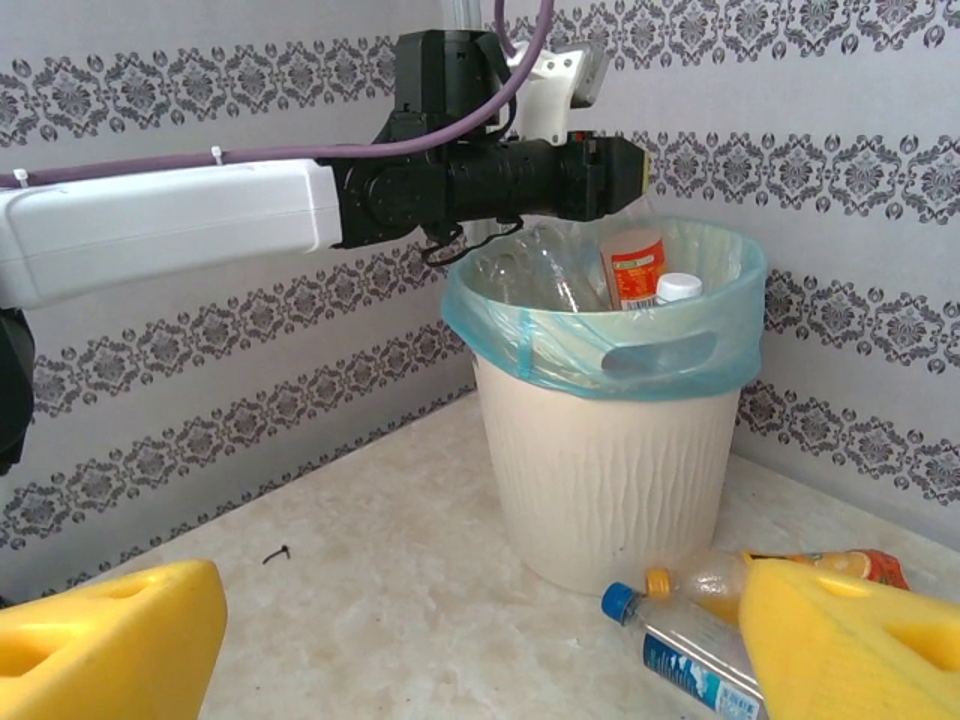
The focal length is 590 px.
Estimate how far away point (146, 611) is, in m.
0.074
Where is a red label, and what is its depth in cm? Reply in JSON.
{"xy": [638, 267], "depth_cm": 51.6}
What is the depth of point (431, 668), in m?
0.507
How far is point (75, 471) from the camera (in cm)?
66.2
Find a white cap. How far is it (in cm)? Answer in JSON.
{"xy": [680, 285], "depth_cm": 42.4}
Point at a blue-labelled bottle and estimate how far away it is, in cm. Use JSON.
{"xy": [681, 653], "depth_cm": 44.5}
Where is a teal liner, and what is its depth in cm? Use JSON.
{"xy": [609, 360], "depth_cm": 41.9}
